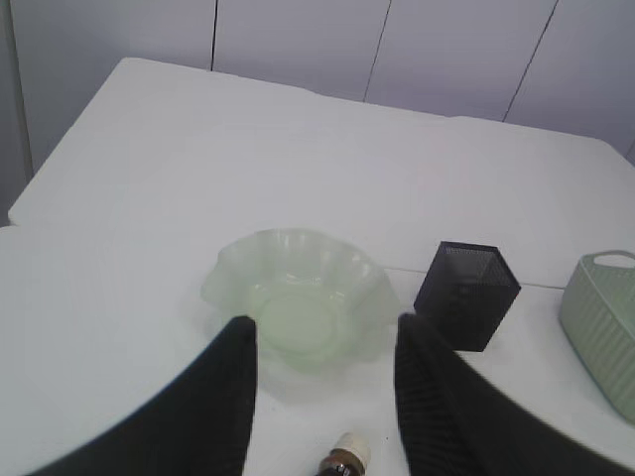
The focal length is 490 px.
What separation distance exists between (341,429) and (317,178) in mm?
454

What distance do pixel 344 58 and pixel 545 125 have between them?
552 mm

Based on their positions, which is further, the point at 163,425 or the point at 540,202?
the point at 540,202

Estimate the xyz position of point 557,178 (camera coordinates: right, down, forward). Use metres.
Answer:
(0.495, -0.087, 1.021)

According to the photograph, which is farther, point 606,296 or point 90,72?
point 90,72

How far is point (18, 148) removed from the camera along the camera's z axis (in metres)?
1.192

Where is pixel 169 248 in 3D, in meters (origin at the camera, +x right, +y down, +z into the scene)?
(-0.192, 0.035, 0.631)

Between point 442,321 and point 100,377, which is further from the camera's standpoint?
point 442,321

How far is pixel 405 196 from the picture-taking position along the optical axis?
0.849 meters

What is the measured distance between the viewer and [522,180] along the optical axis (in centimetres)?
98.2

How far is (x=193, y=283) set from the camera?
0.591 metres

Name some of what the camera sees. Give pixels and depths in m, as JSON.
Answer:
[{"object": "bottle cap", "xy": [354, 443], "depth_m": 0.424}]

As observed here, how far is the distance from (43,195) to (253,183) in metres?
0.295

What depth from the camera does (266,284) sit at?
600 mm

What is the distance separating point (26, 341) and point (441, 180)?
702 mm

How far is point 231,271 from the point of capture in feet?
1.851

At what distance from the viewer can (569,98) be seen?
4.012 ft

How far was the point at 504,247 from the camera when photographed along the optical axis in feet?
2.575
